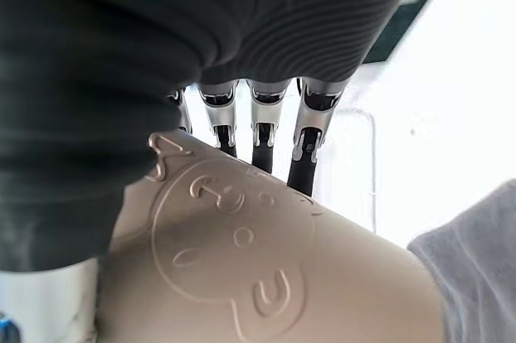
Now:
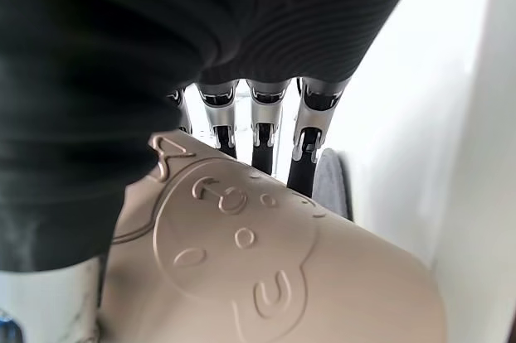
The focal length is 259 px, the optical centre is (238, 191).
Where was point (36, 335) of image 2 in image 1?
moved
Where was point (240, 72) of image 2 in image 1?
on the gripper
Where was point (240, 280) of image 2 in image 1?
moved
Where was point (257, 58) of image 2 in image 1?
on the gripper
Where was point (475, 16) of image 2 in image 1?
out of view
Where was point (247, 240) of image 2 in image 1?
moved
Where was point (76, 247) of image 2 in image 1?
on the gripper
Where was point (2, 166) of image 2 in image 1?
on the gripper
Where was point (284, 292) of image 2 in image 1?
moved
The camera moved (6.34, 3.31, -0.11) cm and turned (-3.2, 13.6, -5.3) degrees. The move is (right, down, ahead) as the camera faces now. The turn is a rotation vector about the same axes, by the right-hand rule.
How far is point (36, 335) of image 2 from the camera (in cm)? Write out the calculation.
In image 1: it moved, so can't triangulate
Estimated depth ~ 6.0 cm
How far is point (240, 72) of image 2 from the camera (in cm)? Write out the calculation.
In image 1: it moves with the camera, so can't triangulate
Estimated depth ~ 8.2 cm
